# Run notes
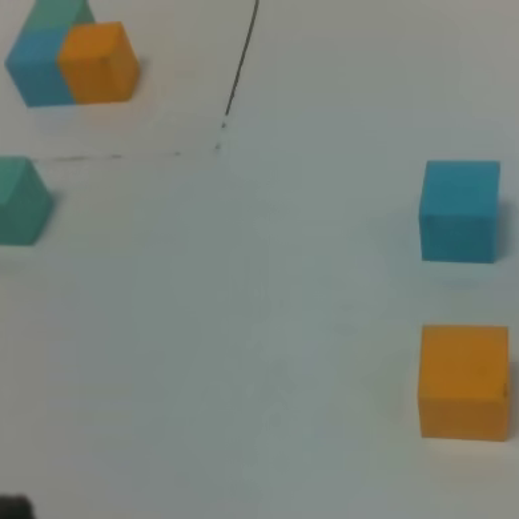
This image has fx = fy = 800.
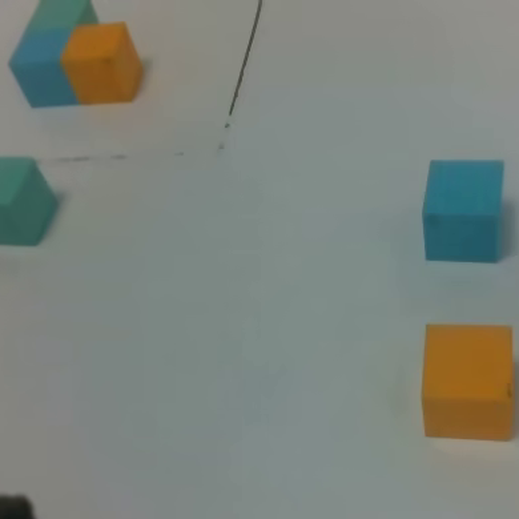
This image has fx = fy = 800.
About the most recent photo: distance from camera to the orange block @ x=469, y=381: 13.9 inches.
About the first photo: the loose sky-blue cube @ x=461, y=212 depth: 16.0 inches.
